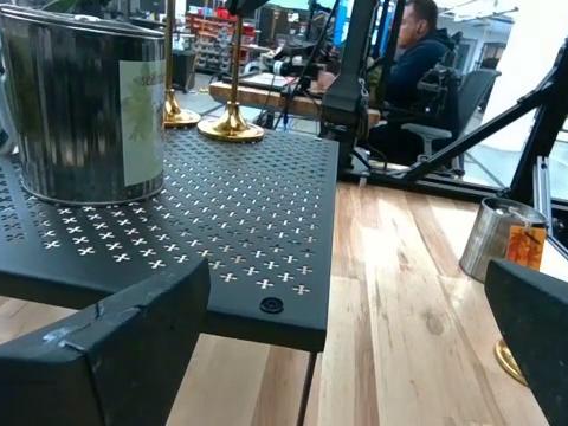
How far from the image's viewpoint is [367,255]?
0.486 meters

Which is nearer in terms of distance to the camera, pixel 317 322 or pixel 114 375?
pixel 114 375

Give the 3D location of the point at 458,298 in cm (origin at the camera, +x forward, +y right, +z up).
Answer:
(41.9, 19.8, -9.8)

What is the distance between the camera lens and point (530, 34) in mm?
3026

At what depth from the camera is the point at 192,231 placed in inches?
7.99

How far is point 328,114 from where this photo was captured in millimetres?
706

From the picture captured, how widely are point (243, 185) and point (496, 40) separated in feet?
12.095

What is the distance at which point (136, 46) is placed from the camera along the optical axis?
201 millimetres

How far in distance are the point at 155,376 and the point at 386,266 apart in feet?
1.357

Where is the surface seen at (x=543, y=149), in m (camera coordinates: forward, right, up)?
(0.676, 0.486, 0.119)

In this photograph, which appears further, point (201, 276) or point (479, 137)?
point (479, 137)

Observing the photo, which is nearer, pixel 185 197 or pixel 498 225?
pixel 185 197

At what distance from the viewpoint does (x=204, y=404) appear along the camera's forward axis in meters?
0.265

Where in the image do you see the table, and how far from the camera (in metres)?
(395, 284), 0.429 metres

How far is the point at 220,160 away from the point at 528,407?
1.045 feet

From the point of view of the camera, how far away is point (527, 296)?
85mm

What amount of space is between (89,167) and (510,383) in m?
0.356

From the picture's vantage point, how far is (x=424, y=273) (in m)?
0.460
